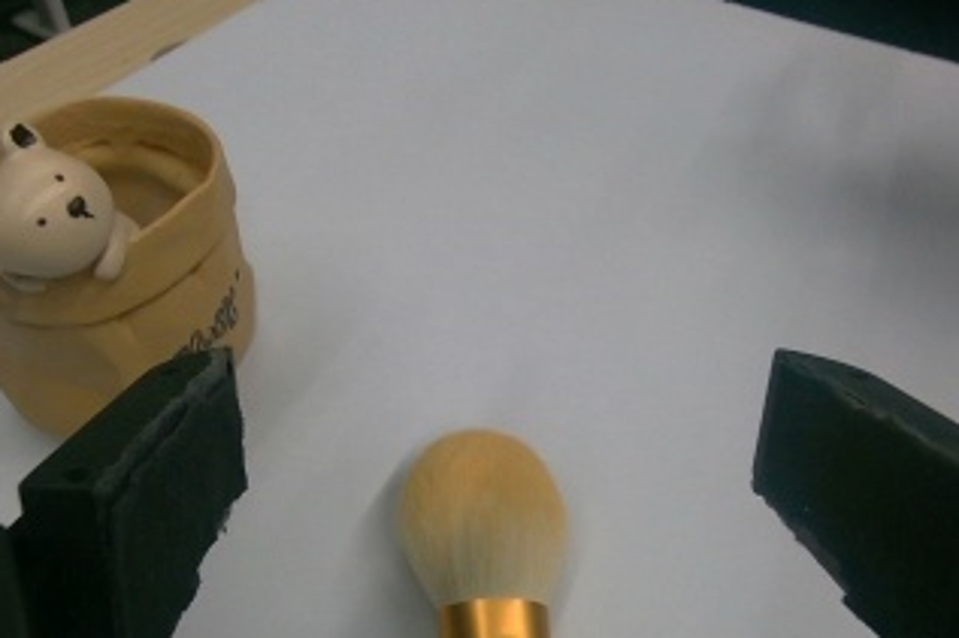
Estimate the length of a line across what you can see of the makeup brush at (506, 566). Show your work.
Actual span ≈ 4.0 cm
Edges: (412, 566), (561, 566)
Span in the image = 561 − 412 = 149 px
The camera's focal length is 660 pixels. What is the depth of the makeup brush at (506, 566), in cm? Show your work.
Depth = focal length × actual span / span in the image = 660 × 4.0 / 149 = 17.7 cm
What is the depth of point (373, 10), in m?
0.409
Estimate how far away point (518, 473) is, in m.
0.181
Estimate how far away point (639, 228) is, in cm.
30.2
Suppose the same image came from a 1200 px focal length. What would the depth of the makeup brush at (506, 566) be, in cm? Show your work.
Depth = focal length × actual span / span in the image = 1200 × 4.0 / 149 = 32.2 cm
